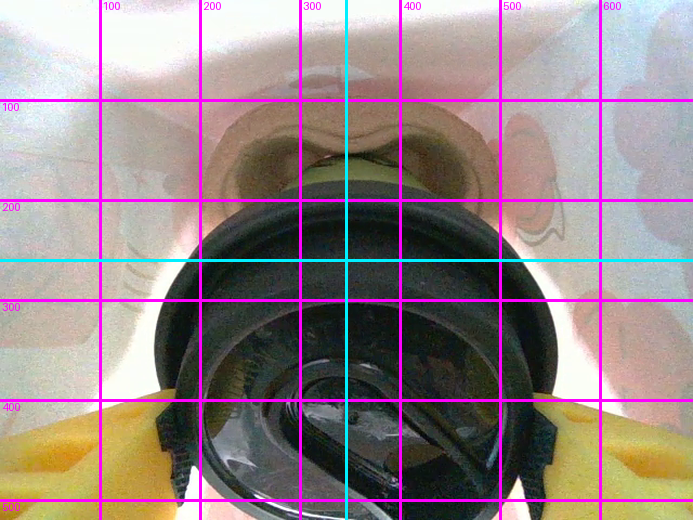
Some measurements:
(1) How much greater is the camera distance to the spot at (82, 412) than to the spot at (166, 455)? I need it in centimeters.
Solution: 4.1 centimetres
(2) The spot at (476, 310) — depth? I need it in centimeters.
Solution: 7.0 centimetres
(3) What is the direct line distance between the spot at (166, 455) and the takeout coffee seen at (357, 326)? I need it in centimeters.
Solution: 4.5 centimetres
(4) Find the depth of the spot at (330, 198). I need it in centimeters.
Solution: 7.5 centimetres
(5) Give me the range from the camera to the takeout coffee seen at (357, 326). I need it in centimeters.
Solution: 7.4 centimetres
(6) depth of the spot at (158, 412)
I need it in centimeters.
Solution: 7.8 centimetres
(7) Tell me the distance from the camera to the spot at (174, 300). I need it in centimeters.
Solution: 8.3 centimetres
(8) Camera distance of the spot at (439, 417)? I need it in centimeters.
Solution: 8.0 centimetres
